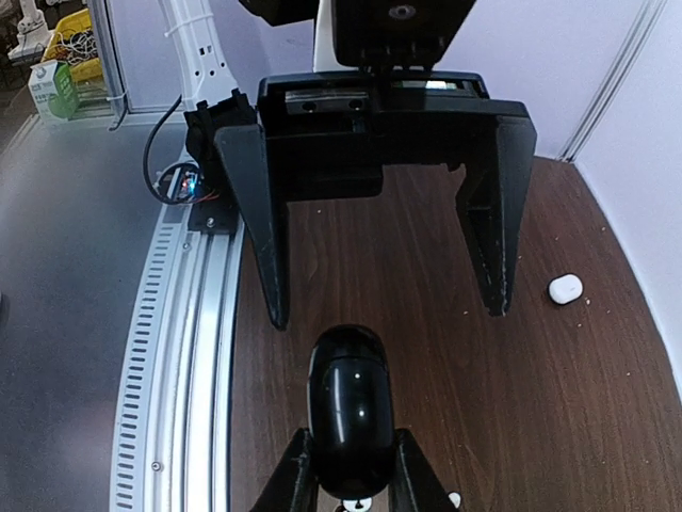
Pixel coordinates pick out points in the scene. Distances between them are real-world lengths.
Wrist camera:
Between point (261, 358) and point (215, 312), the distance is 80 mm.
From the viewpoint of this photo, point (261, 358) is 380 mm away.
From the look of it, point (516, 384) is 399 mm from the camera.
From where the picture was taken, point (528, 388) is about 397 mm away.
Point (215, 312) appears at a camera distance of 403 mm.
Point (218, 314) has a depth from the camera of 402 mm.
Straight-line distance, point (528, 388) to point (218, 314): 392 mm.
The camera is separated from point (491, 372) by 406 mm.
